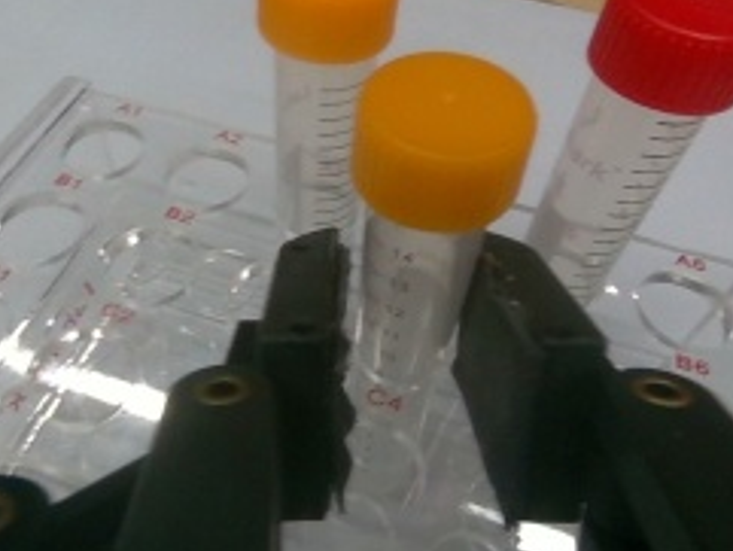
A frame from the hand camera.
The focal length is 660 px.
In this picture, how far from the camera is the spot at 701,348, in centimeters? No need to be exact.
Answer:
About 20 centimeters.
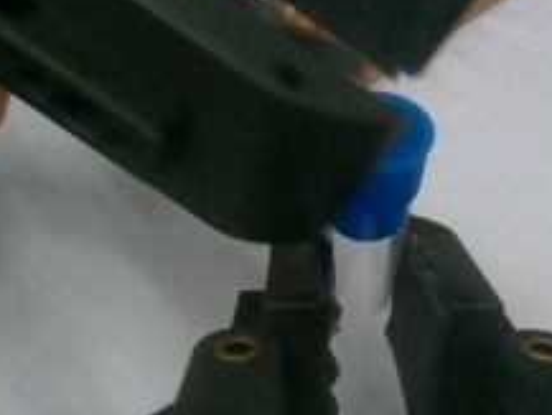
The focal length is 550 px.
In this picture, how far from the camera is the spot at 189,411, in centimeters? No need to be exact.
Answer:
About 6 centimeters.
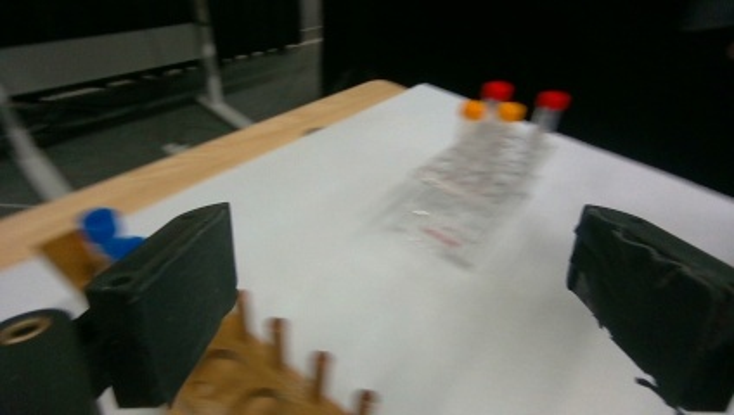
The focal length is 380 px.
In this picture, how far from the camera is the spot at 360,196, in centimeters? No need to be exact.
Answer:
About 41 centimeters.
